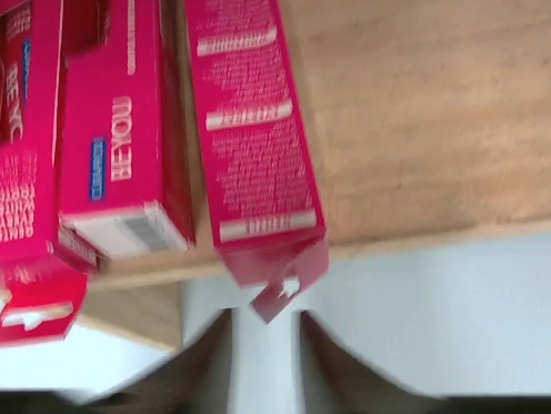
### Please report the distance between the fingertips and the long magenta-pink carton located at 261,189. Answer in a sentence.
The separation between the fingertips and the long magenta-pink carton located at 261,189 measures 0.046 meters.

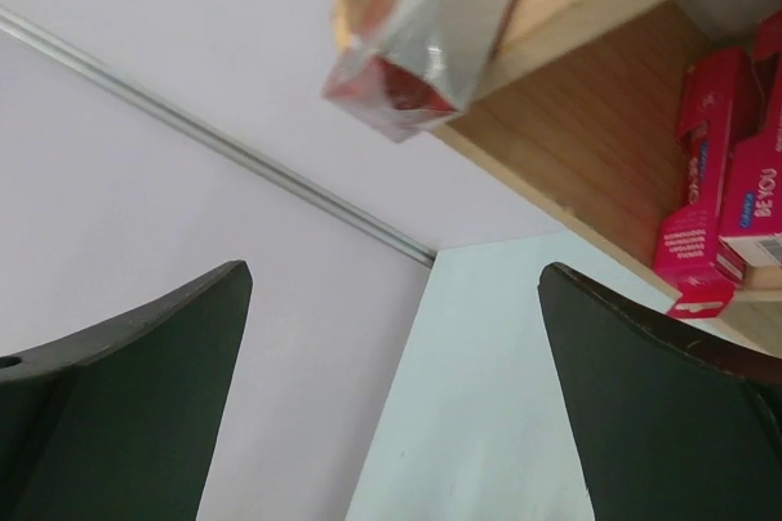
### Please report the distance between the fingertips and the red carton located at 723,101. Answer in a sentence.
The separation between the fingertips and the red carton located at 723,101 measures 0.271 meters.

